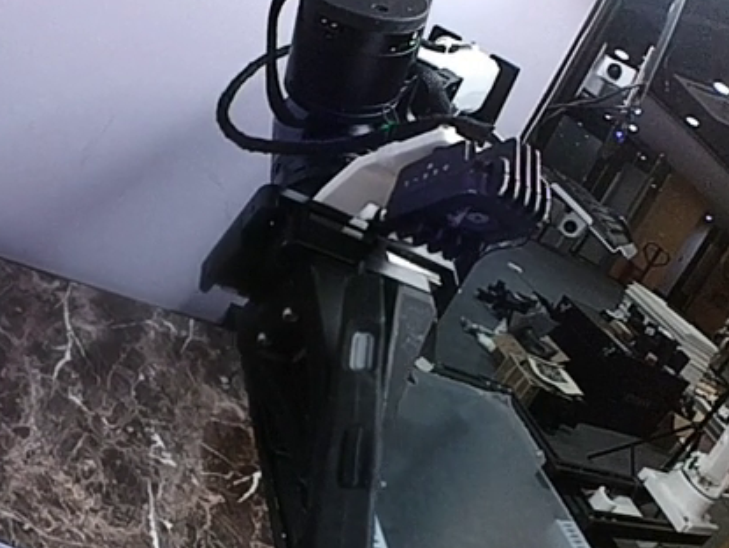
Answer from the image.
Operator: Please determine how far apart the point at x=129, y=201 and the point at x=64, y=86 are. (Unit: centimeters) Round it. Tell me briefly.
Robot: Approximately 18 cm.
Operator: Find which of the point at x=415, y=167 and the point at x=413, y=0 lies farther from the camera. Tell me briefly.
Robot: The point at x=413, y=0, I'd say.
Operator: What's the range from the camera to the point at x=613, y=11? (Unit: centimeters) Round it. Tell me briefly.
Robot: It's about 79 cm away.
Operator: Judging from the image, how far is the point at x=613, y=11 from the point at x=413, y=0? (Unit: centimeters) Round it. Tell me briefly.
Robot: Estimated: 69 cm.
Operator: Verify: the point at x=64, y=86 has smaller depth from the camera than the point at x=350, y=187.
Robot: no
